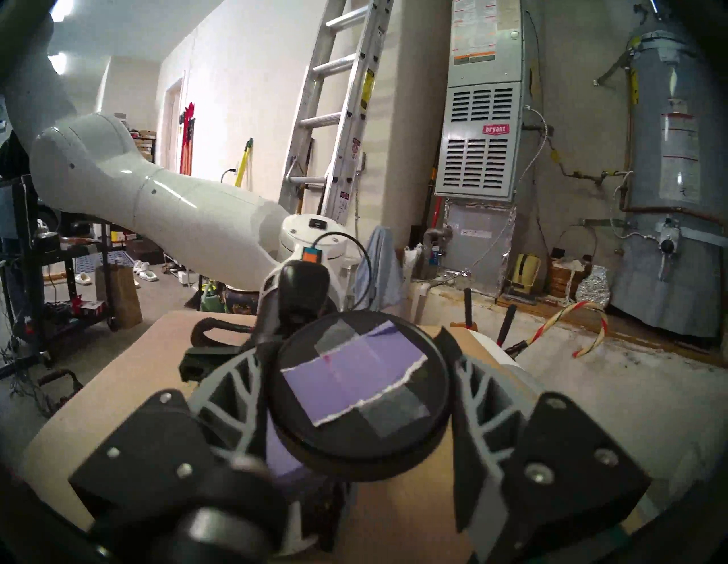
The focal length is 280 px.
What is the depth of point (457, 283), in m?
1.412
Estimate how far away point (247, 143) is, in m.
2.254
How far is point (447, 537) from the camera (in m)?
0.139
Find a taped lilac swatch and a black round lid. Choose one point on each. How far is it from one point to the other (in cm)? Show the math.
Taped lilac swatch: at (337, 382), depth ≈ 9.2 cm
Black round lid: at (345, 447), depth ≈ 7.5 cm
Gap across the image ≈ 1.3 cm
Depth gap = 9.2 − 7.5 = 1.7 cm
Straight-line distance = √(gap across the image² + depth gap²) = √(1.3² + 1.7²) = 2.1 cm
